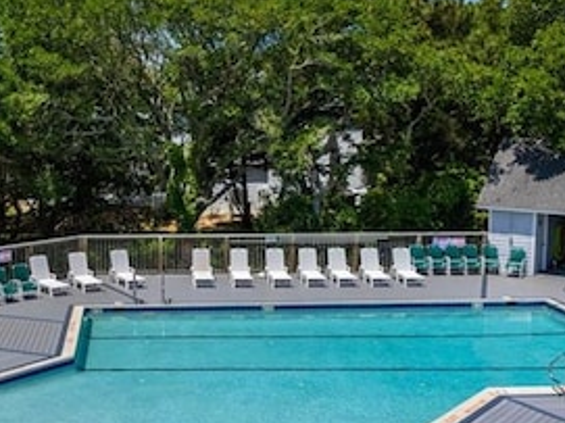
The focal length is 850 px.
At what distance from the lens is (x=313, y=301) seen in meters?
18.8

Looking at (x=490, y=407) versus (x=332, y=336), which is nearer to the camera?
(x=490, y=407)

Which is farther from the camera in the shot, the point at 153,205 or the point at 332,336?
the point at 153,205

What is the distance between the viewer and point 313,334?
1710cm

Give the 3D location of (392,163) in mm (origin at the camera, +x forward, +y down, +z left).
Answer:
(24937, -1366, -3072)

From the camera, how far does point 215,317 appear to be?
1788cm

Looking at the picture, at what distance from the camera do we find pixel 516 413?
11.8 metres

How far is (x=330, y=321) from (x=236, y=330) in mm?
2101

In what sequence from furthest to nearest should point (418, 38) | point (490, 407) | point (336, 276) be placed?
point (418, 38) > point (336, 276) > point (490, 407)

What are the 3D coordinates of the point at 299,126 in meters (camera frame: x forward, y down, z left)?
(24.36, -2.41, -0.43)

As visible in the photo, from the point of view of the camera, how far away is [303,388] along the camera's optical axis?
13.6 metres

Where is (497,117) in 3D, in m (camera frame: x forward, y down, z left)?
(24.47, -2.58, -5.80)

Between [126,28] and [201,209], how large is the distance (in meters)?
5.61

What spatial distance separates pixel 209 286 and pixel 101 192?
29.3 ft

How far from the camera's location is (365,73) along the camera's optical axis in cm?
2349

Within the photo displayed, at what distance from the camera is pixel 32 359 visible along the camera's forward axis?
13.7 metres

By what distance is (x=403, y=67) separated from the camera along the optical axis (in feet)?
77.4

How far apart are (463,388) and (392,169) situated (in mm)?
11812

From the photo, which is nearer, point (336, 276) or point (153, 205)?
point (336, 276)

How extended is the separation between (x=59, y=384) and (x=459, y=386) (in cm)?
634

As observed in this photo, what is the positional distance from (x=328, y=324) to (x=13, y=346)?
6.60 meters

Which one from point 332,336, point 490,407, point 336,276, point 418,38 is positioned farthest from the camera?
point 418,38

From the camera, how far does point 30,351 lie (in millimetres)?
14098
